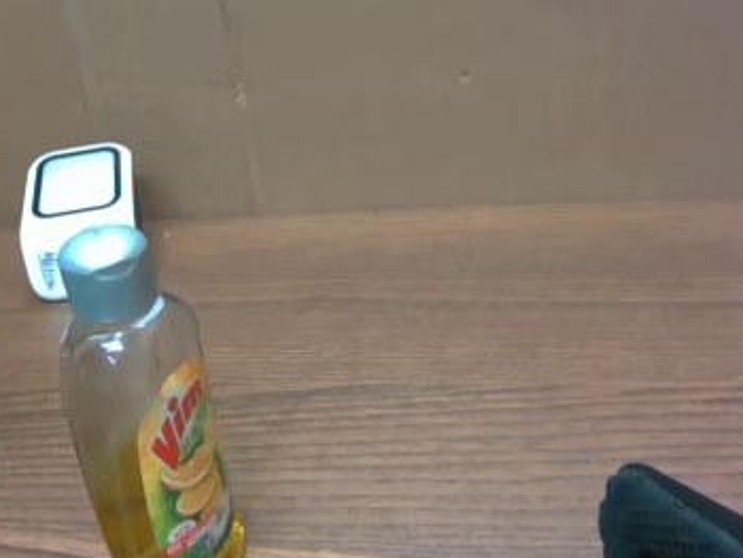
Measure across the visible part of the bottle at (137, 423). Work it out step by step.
Actual size ~ 5.3 cm
Endpoints: (73, 439), (213, 406)
Size in the image = sqrt((213 - 73)**2 + (439 - 406)**2) = 144 px
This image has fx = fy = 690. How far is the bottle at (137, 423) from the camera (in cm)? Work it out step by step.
Distance = focal length * actual size / size in the image = 690 * 5.3 / 144 = 25.4 cm
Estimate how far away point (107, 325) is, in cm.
23.7
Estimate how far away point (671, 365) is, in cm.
38.4
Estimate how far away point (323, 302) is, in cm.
49.5
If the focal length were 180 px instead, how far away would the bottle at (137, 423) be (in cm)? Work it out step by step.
Distance = focal length * actual size / size in the image = 180 * 5.3 / 144 = 6.6 cm
